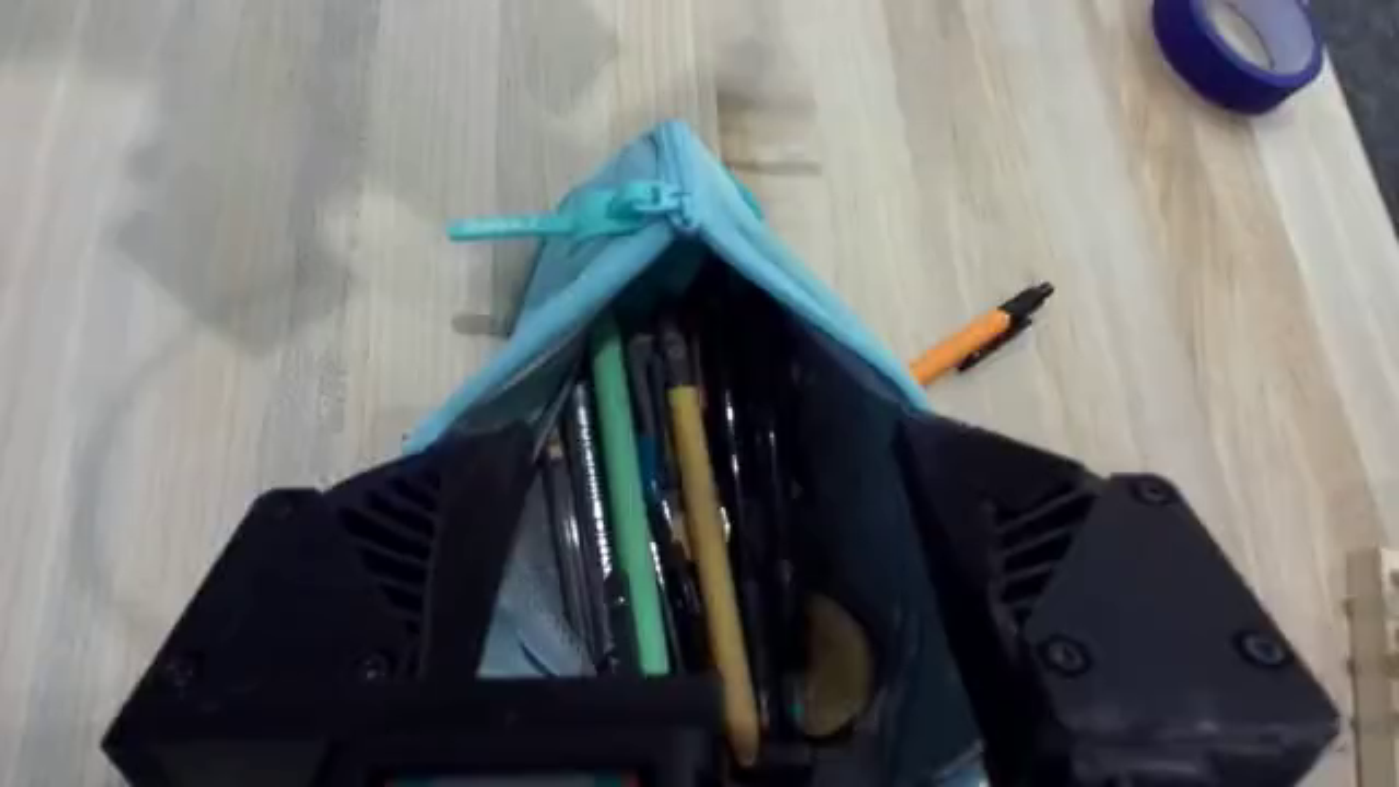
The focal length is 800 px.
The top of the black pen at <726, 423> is 1.3 in above the tabletop.
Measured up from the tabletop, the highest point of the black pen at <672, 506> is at 1.3 in.
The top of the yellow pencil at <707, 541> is 1.4 in above the tabletop.
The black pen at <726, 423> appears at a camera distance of 10.3 in.
